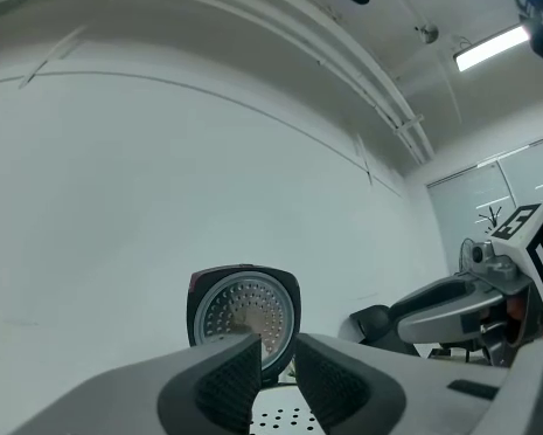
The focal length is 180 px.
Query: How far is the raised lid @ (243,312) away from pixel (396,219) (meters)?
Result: About 1.966 m
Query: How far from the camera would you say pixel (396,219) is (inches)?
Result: About 66.2 in
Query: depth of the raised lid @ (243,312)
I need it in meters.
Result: About 0.342 m
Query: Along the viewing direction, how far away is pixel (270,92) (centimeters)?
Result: About 127.8 cm
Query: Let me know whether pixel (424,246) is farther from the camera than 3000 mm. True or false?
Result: False
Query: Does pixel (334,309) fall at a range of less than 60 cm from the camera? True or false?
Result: False
